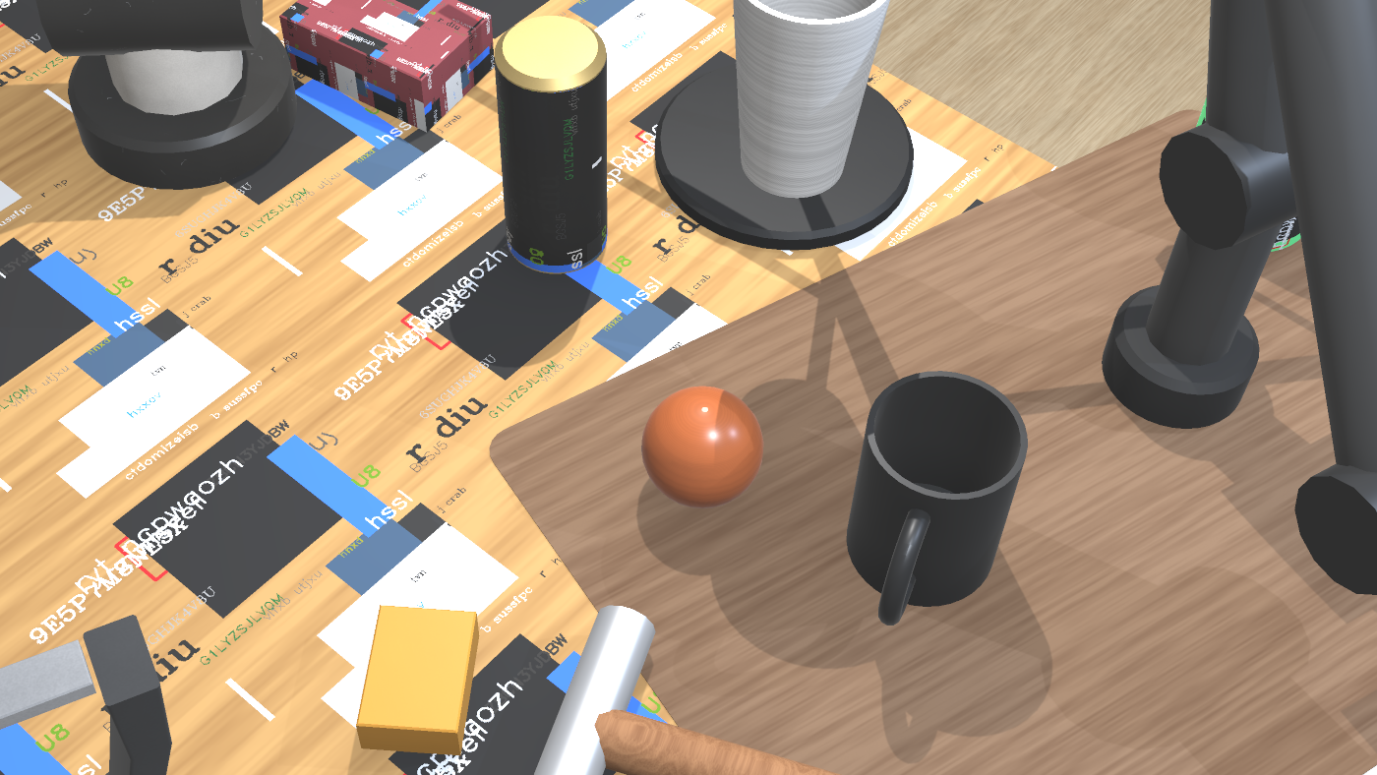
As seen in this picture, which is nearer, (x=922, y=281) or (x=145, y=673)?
(x=145, y=673)

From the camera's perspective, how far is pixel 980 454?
80.9 centimetres

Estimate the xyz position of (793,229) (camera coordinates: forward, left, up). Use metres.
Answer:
(0.932, -0.055, 0.083)

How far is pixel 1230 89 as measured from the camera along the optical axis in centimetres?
74.4

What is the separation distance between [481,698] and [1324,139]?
417mm

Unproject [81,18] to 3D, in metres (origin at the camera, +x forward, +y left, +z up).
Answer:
(0.873, 0.299, 0.182)

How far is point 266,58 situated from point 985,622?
1.619ft

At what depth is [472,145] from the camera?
3.227 feet

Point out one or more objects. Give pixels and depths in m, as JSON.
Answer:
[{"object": "ball", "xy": [702, 447], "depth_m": 0.795}, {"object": "box", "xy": [391, 52], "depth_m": 0.970}]

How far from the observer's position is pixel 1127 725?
2.534ft

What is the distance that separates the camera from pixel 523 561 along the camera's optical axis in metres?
0.81

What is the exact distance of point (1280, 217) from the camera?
768 millimetres

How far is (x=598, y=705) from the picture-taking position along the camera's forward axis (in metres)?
0.74

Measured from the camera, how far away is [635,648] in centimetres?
76.2

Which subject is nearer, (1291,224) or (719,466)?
(719,466)

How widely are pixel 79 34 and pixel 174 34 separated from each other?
4.6 centimetres

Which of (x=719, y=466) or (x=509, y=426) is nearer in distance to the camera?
(x=719, y=466)
